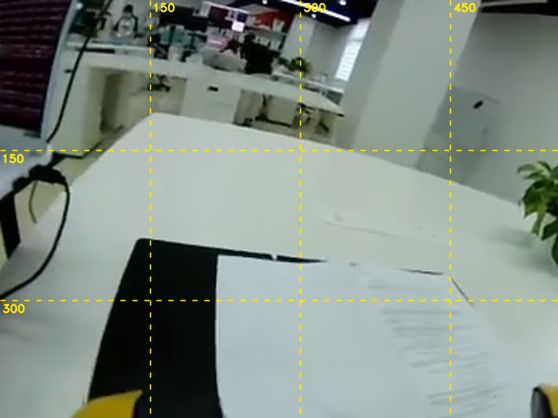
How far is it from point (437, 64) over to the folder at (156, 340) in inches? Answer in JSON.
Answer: {"value_in": 123.7}
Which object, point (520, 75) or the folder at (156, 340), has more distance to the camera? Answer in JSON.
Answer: {"value": "point (520, 75)"}
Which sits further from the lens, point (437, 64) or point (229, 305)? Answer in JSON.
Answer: {"value": "point (437, 64)"}
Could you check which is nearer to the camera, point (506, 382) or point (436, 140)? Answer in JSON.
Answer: {"value": "point (506, 382)"}
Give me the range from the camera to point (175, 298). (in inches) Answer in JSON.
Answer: {"value_in": 13.2}
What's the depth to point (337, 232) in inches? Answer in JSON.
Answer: {"value_in": 22.1}
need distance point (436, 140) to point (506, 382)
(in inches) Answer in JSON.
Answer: {"value_in": 152.6}
